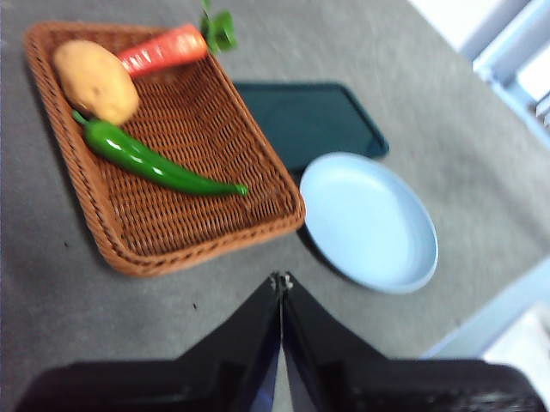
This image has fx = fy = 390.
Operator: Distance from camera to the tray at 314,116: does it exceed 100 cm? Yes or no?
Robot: no
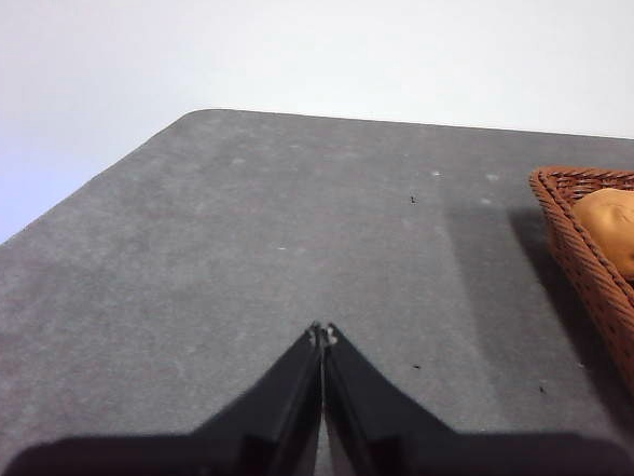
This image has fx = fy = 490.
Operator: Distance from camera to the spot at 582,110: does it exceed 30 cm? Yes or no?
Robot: yes
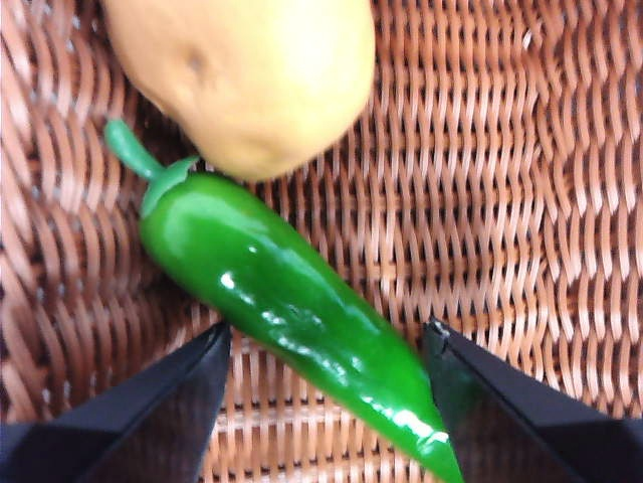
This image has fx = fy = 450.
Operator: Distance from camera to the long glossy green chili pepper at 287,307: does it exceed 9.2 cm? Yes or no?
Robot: yes
